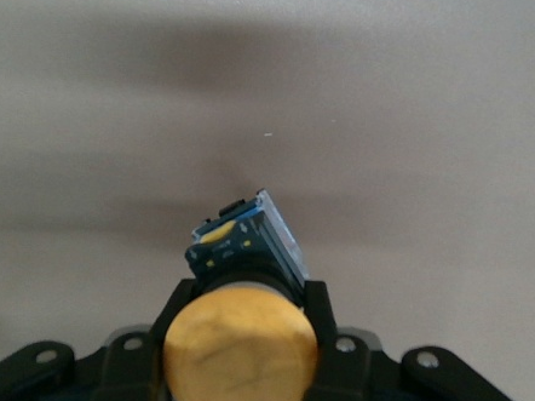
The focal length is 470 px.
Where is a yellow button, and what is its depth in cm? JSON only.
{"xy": [241, 348], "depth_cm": 11.5}
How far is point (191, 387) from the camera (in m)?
0.116
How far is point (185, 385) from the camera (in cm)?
11.6
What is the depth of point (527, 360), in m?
0.287
